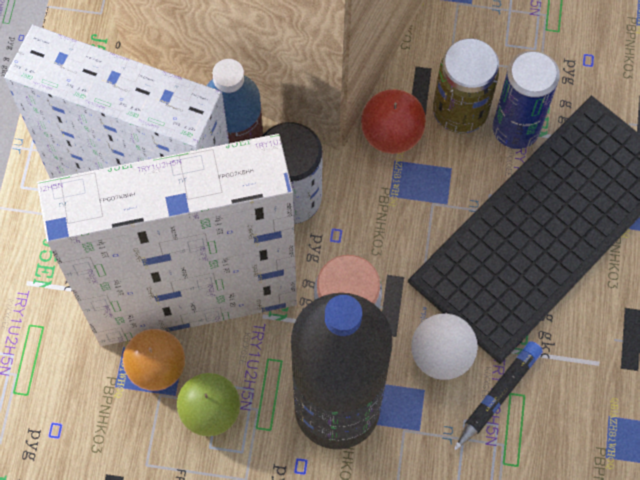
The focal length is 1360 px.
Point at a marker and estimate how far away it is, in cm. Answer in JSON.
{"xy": [500, 392], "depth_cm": 137.7}
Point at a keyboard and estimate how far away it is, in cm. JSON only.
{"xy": [538, 231], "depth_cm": 144.5}
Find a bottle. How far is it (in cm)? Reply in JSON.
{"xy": [339, 369], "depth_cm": 114.0}
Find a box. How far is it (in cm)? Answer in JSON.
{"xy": [176, 238], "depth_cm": 118.5}
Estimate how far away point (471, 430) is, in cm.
136.5
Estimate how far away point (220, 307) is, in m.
1.381
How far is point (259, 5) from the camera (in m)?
1.284
